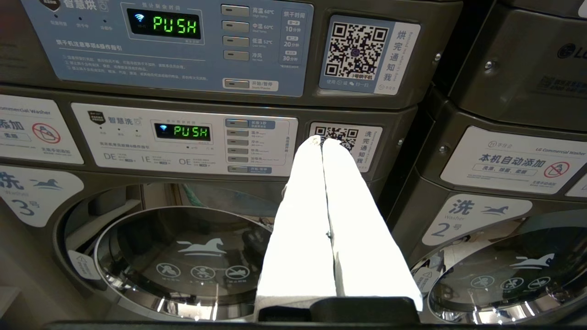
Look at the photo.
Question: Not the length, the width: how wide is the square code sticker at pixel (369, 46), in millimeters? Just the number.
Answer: 100

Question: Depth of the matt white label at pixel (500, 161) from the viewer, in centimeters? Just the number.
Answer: 45.4

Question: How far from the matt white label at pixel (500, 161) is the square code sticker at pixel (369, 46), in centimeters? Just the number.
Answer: 28.1

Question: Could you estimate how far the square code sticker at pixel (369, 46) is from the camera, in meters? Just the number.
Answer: 0.340

